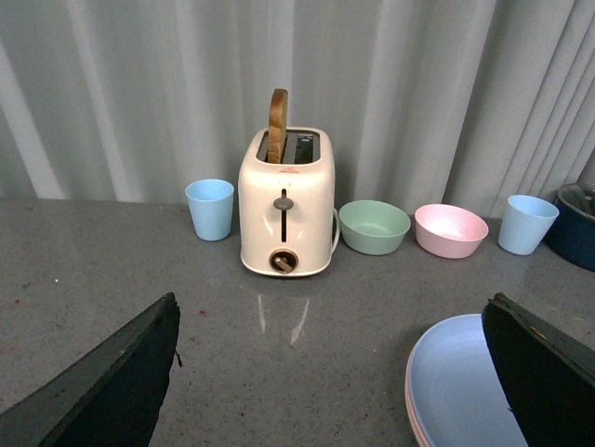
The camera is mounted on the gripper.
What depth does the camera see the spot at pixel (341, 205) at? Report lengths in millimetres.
745 millimeters
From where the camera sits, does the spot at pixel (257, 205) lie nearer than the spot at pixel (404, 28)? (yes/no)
Yes
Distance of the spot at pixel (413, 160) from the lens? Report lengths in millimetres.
678 millimeters
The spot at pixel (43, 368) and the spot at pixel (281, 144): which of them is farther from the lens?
The spot at pixel (281, 144)
